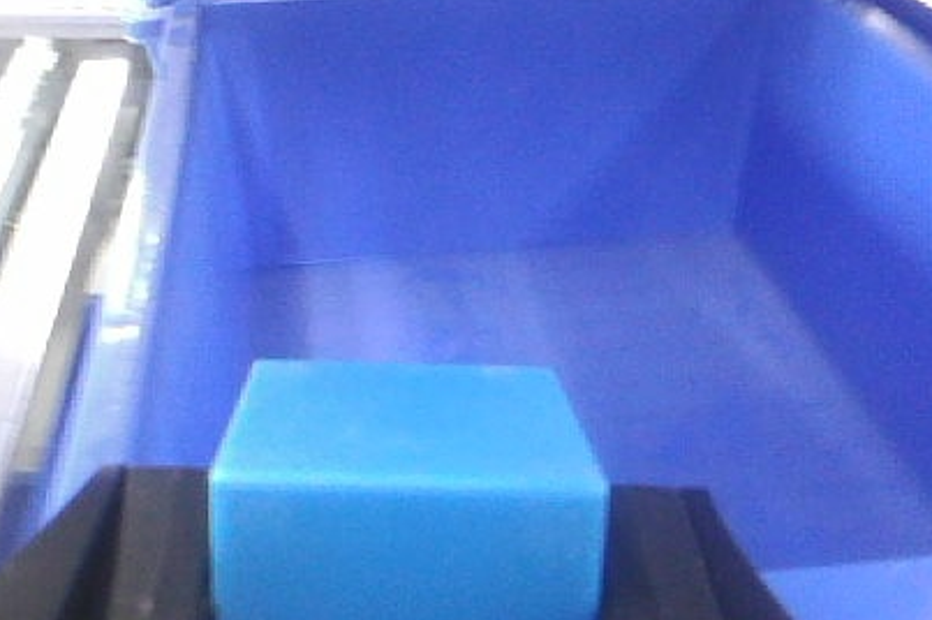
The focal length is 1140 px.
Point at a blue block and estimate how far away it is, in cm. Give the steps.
Pixel: (410, 514)
Opposite edges: (215, 588), (598, 592)
Span in the image = sqrt((598 - 215)^2 + (592 - 588)^2) = 383 px
Physical span: about 3.4 cm
Depth = focal length * physical span / span in the image = 1140 * 3.4 / 383 = 10.1 cm
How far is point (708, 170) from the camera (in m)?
0.68
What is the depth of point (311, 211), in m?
0.66
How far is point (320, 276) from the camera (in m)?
0.67
